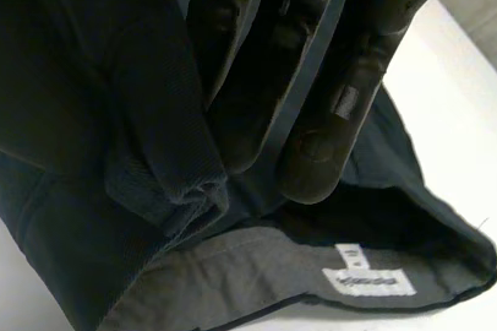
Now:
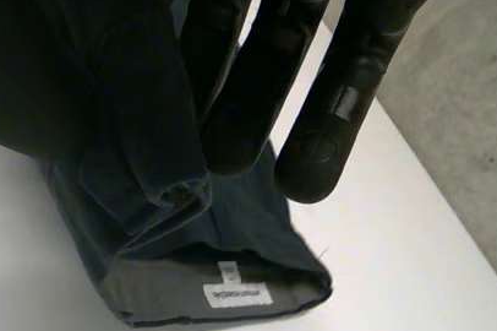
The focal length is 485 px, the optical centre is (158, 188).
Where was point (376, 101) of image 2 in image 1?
[487, 60]
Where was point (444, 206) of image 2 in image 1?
out of view
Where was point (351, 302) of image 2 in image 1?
out of view
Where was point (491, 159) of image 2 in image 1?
out of view
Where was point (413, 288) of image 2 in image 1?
out of view
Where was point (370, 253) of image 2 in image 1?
out of view
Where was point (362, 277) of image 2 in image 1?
out of view
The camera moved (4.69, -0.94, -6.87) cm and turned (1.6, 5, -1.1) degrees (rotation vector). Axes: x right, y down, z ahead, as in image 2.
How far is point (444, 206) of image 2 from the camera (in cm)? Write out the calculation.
Match in image 1: out of view, so can't triangulate
Depth: about 68.9 cm
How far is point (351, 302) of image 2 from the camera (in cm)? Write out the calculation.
Match in image 1: out of view, so can't triangulate
Depth: about 43.4 cm
